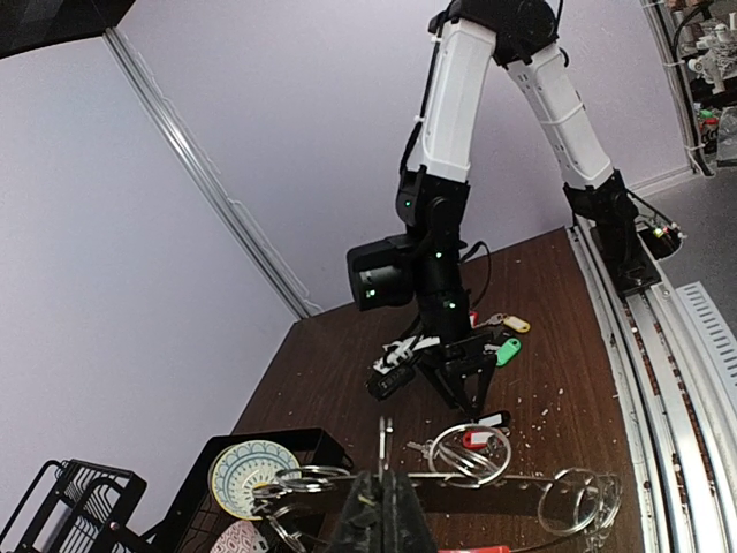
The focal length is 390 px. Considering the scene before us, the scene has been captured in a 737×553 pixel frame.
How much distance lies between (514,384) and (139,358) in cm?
63.7

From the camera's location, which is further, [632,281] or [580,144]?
[632,281]

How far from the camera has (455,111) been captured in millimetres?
366

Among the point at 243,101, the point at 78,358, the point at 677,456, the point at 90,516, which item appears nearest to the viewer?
the point at 677,456

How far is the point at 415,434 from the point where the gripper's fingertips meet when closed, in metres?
0.424

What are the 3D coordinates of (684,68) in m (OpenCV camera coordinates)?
(0.548, -0.394, 0.469)

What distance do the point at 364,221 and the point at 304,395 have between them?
1.323ft

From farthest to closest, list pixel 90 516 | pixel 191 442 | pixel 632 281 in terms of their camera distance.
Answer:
pixel 191 442, pixel 632 281, pixel 90 516

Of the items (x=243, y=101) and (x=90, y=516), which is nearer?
(x=90, y=516)

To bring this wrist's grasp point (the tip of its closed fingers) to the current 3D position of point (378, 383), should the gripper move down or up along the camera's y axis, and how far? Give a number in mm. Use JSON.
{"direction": "down", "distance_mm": 51}

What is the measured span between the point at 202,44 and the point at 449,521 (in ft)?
3.185

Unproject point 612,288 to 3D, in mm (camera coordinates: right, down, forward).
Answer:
(338, 1, 496)

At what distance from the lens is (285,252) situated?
0.972 m

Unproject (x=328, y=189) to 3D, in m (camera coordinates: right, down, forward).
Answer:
(-0.114, -0.218, 0.839)

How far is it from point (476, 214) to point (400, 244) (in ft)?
1.253

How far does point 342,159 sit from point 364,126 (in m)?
0.090

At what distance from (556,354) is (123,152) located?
0.919 metres

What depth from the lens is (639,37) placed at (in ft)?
1.599

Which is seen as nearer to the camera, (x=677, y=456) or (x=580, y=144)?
(x=677, y=456)

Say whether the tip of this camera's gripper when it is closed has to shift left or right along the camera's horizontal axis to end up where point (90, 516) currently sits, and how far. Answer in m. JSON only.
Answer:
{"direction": "left", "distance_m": 0.353}

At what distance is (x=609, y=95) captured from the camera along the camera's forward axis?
1.860 feet

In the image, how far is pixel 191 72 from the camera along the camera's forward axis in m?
0.725

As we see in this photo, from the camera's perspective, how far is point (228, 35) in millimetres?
661

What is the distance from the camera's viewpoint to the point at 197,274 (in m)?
0.800

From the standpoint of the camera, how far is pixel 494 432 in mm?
420

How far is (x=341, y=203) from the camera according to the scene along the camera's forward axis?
0.852 metres

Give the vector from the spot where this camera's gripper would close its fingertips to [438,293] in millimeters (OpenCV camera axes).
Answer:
(64, -46, 331)
